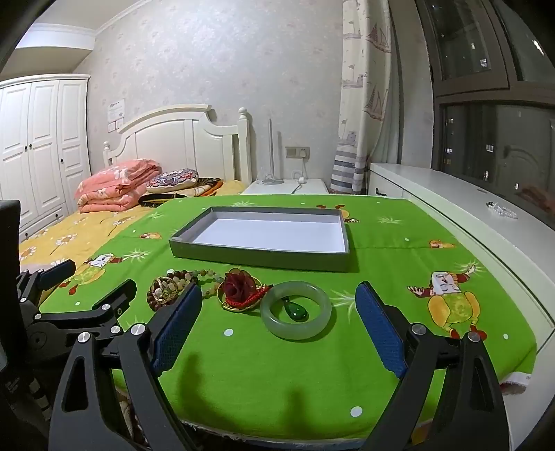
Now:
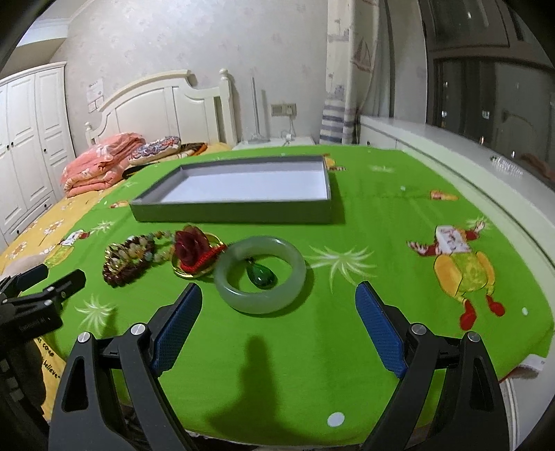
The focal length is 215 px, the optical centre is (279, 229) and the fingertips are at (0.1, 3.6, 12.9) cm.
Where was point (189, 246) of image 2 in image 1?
[238, 286]
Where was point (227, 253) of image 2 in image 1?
[268, 293]
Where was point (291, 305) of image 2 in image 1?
[320, 334]
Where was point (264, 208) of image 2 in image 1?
[296, 258]
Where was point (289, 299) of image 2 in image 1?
[318, 329]
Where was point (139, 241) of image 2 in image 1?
[183, 276]
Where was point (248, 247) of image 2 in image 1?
[285, 289]
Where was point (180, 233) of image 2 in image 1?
[231, 275]
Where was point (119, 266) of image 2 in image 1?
[165, 296]
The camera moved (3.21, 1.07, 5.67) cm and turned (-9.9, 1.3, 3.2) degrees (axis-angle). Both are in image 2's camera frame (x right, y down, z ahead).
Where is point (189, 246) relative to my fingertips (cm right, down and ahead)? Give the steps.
Same point in image 1: (238, 286)
Lens distortion: too large to triangulate
Depth by eye ≈ 18.5 cm
Right of the camera ≈ -8.3 cm
Down from the camera ≈ 1.5 cm
Offset = (right, down, depth) - fingertips = (-8.3, 1.5, 18.5) - (0.1, 3.6, 12.9) = (-8.4, -2.1, 5.6) cm
Would the fingertips close on that exact spot? no
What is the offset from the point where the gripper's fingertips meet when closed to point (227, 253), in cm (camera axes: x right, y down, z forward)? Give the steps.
Same point in image 1: (268, 293)
Lens distortion: small
Corrected for the turn = (268, 293) rotated by (9.9, -1.3, -3.2) degrees = (266, 255)
Parallax in x = 266 - 227 = 39 px
Pixels from centre = 266 - 279 = -13 px
Depth = (focal length × move right - pixels from centre × move ahead) / parallax = (215 × 3.21 - (-13) × 5.67) / 39 = (690.15 - (-73.71)) / 39 = 763.86 / 39 = 19.6 cm
Right of the camera ≈ -4.9 cm
Down from the camera ≈ 2.3 cm
Offset = (right, down, depth) - fingertips = (-4.9, 2.3, 19.6) - (0.1, 3.6, 12.9) = (-5.0, -1.3, 6.7) cm
Would the fingertips close on that exact spot? no
